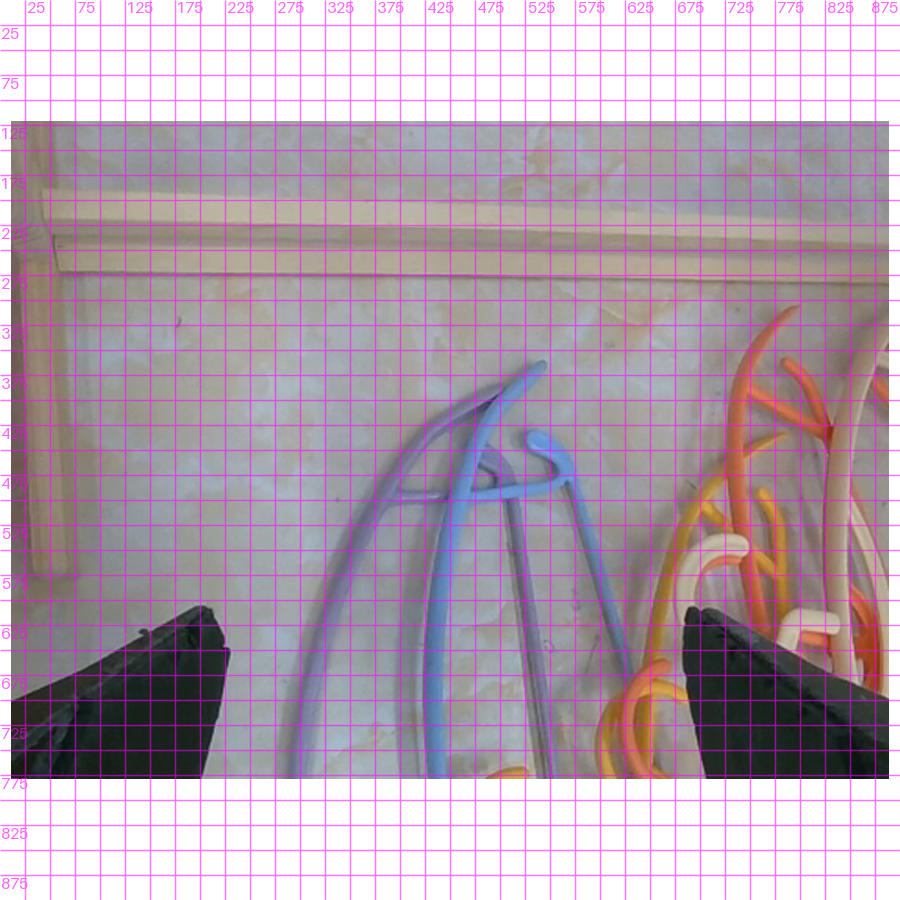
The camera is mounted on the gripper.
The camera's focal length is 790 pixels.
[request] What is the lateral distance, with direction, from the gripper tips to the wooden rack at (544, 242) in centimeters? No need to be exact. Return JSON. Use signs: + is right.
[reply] {"right_cm": 4}
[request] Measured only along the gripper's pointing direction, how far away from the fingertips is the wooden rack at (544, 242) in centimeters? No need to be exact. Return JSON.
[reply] {"value_cm": 25}
